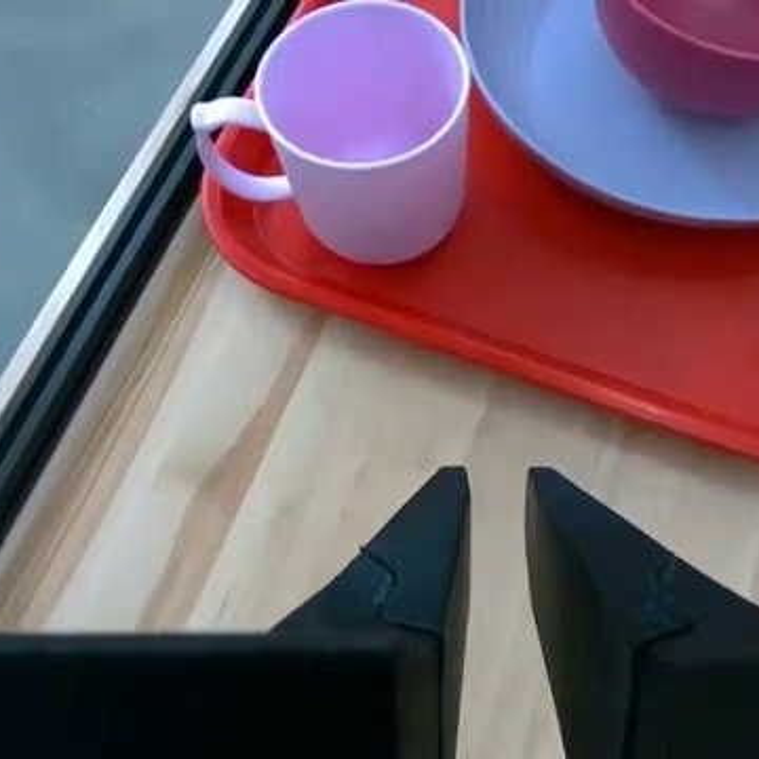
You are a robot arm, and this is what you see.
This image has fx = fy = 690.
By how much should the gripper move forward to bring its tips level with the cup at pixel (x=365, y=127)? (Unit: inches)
10.0 in

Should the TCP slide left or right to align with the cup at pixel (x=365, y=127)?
Left

